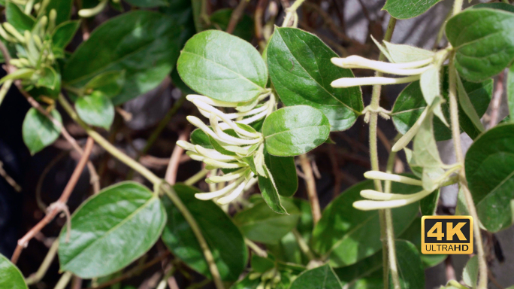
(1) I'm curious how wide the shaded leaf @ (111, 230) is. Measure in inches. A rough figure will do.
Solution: around 1 inch
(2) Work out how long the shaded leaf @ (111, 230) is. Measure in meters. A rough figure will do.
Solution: around 0.04 meters
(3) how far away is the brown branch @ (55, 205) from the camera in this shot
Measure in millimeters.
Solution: around 165 millimeters
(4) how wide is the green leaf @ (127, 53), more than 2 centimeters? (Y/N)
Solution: Y
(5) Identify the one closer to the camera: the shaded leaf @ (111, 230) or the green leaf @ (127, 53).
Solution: the shaded leaf
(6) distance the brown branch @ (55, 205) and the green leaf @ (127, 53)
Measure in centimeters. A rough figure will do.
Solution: around 7 centimeters
